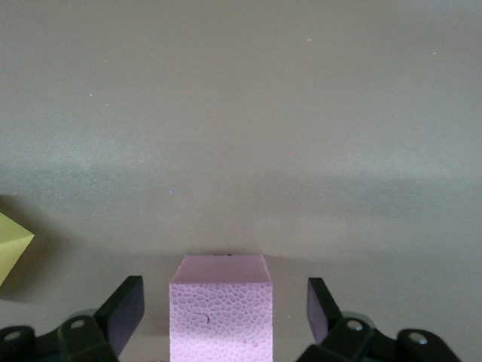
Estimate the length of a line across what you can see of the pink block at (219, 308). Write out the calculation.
Real size ~ 5.9 cm
Endpoints: (169, 308), (272, 308)
Size in the image = 272 - 169 = 103 px
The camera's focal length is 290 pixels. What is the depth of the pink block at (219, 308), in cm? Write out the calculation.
Distance = focal length * real size / size in the image = 290 * 5.9 / 103 = 16.6 cm
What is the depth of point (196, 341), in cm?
17.0
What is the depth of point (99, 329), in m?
0.102
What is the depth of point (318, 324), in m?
0.128
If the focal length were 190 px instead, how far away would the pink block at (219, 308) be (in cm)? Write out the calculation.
Distance = focal length * real size / size in the image = 190 * 5.9 / 103 = 10.9 cm
